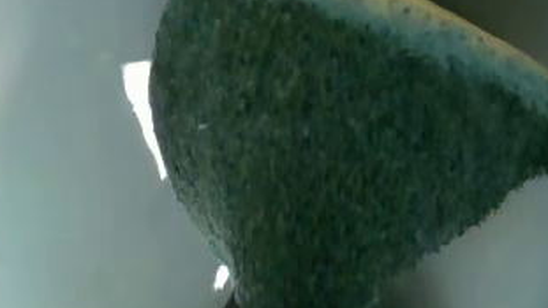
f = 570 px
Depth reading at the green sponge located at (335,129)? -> about 6.6 cm
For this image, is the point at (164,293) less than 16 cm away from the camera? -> yes
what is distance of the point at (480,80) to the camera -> about 6.3 cm
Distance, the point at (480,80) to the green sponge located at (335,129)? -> about 1.7 cm
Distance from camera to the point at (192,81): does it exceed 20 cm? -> no
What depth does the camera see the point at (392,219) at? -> about 6.8 cm
